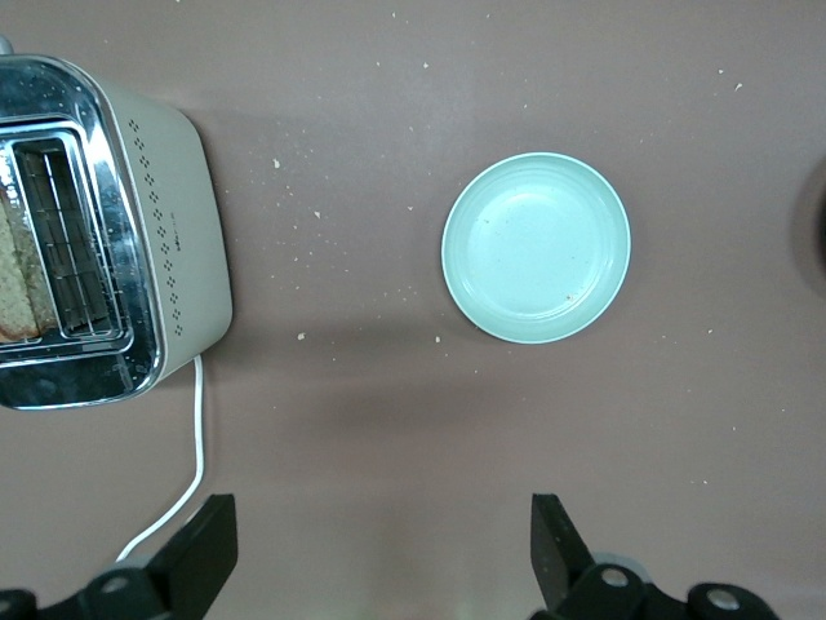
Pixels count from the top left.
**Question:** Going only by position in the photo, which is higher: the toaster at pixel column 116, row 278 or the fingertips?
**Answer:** the toaster at pixel column 116, row 278

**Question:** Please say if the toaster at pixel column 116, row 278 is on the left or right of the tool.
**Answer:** left

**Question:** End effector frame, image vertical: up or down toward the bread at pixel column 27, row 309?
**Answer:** up

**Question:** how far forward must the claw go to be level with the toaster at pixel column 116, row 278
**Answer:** around 19.7 centimetres

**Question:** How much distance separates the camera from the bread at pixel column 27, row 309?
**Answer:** around 35.1 centimetres

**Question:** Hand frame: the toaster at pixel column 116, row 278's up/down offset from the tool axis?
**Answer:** 7.2 centimetres up

